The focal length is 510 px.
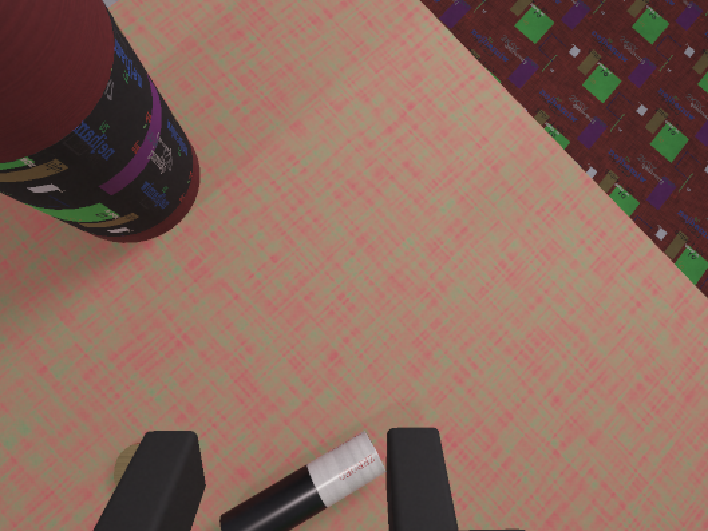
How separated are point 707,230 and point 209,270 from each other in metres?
1.143

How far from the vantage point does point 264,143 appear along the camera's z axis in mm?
237

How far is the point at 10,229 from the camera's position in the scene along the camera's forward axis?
0.222m

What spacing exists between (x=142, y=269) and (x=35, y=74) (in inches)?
4.99

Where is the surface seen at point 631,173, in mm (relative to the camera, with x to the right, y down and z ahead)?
(577, -192, 1043)

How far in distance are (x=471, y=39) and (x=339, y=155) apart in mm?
952

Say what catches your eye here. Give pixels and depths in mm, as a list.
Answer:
- bottle [55,92]: 113 mm
- battery [300,496]: 200 mm

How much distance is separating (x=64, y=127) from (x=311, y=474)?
14.9 cm

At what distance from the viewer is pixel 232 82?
239 mm

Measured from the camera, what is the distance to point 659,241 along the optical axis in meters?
1.028

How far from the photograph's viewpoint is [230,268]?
0.228m

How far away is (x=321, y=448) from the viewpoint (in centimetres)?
22.1

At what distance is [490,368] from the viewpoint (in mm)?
231

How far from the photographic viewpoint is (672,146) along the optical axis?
3.478 ft

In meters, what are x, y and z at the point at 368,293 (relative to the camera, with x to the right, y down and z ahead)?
(0.007, 0.013, 0.231)
